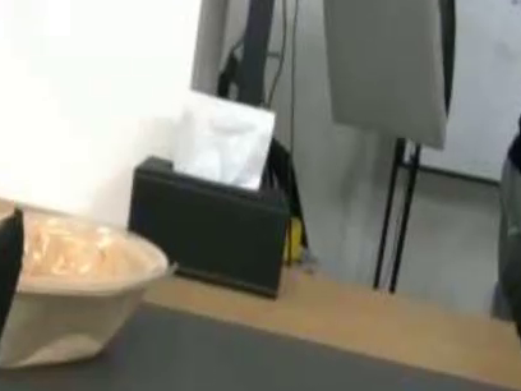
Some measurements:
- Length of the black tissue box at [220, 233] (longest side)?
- 0.19 m.
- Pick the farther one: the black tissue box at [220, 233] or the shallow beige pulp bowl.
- The black tissue box.
